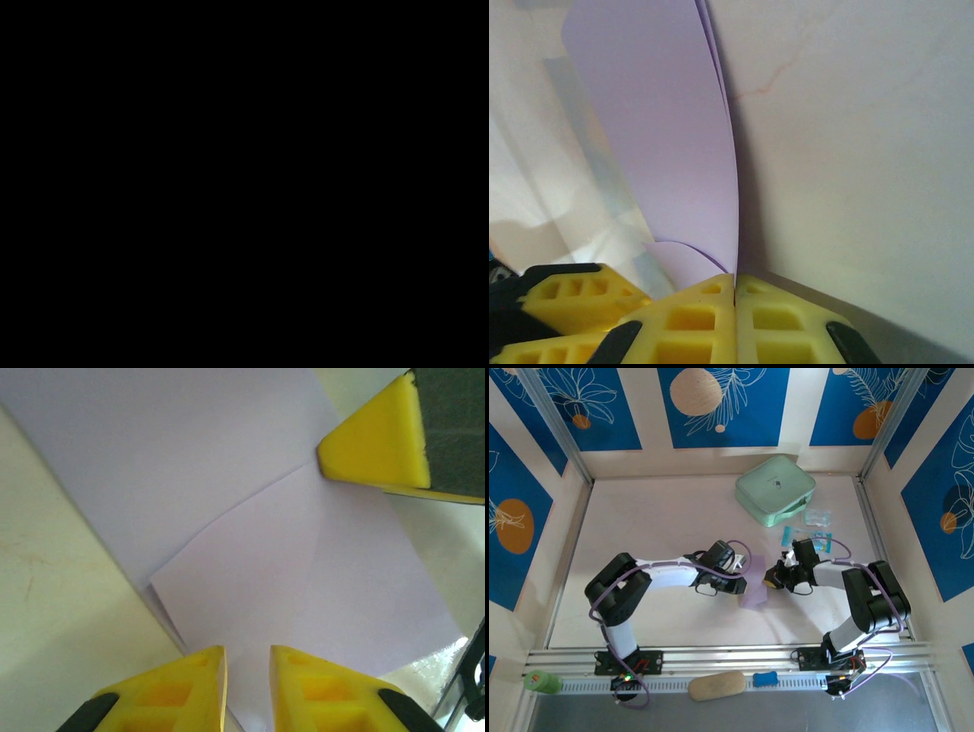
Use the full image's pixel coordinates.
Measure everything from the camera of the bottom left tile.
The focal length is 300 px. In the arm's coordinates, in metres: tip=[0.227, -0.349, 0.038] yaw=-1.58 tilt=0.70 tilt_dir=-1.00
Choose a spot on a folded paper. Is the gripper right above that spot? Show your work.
Folded paper: at (304, 564)
Going straight down, the gripper lands at: (214, 638)
Error right in the picture ≈ 0.046 m
Error up in the picture ≈ 0.023 m
Picture right, in the arm's axes = (cos(yaw), sin(yaw)) = (cos(-1.58), sin(-1.58)) = (-0.009, -1.000)
Picture up, in the arm's axes = (-sin(yaw), cos(yaw)) = (1.000, -0.009)
Move = error right × picture right + error up × picture up = 0.046 × (-0.009, -1.000) + 0.023 × (1.000, -0.009) = (0.023, -0.046) m
Target = tip + move = (0.227, -0.349) + (0.023, -0.046) = (0.250, -0.395) m
Distance to move = √(0.023² + (-0.046)²) = 0.051 m
Lined up (within 0.02 m)? 0.051 ≥ 0.02, so no
